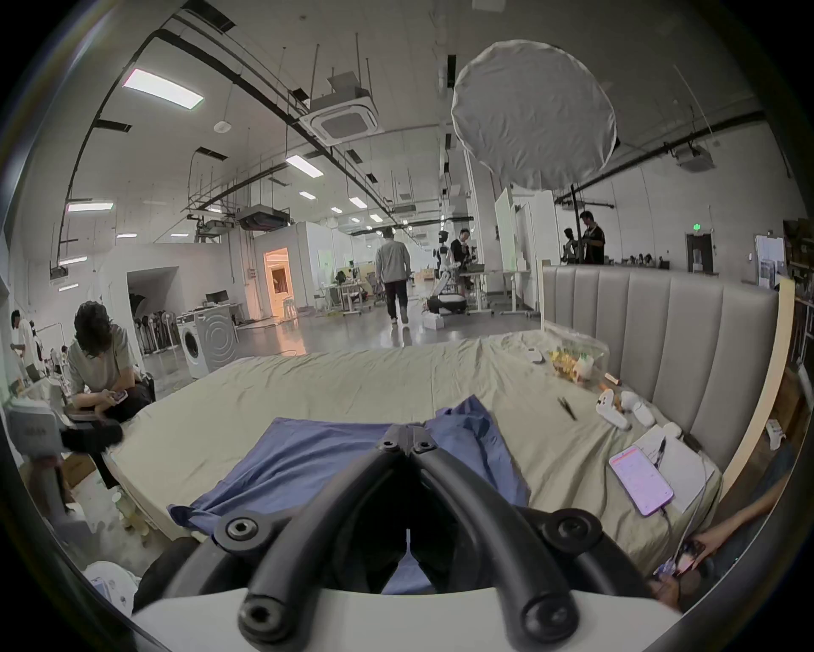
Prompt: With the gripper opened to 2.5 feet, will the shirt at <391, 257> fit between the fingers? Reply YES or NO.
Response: YES

